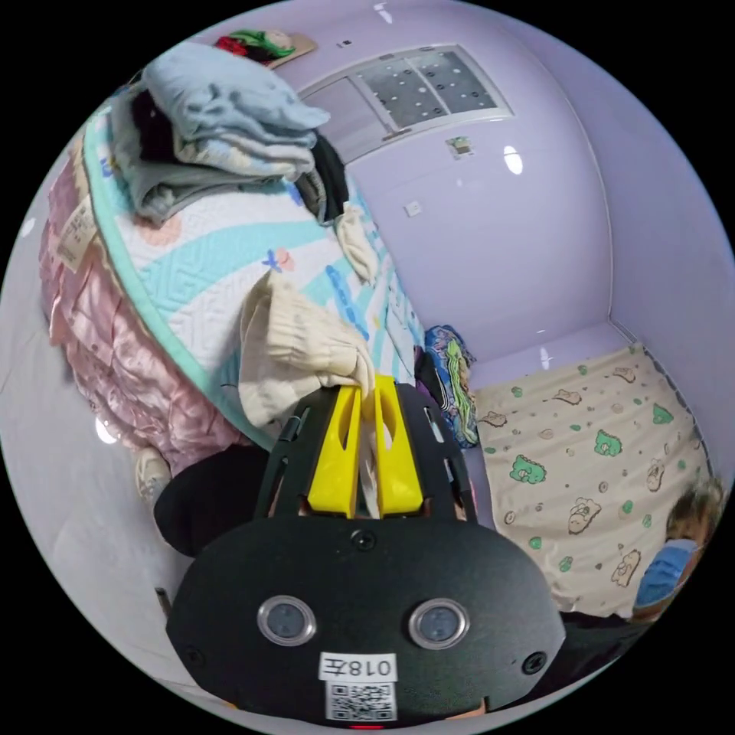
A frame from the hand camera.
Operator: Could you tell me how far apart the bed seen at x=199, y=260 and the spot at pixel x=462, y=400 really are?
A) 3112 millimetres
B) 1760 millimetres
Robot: B
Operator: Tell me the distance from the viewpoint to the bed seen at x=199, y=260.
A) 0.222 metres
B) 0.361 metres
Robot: A
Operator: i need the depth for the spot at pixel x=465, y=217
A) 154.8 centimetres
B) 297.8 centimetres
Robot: A
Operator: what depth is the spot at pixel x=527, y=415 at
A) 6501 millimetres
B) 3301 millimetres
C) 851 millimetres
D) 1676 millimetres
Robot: D
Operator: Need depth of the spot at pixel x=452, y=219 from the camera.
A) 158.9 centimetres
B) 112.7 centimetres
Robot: A
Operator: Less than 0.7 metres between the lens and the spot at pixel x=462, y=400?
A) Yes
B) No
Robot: B
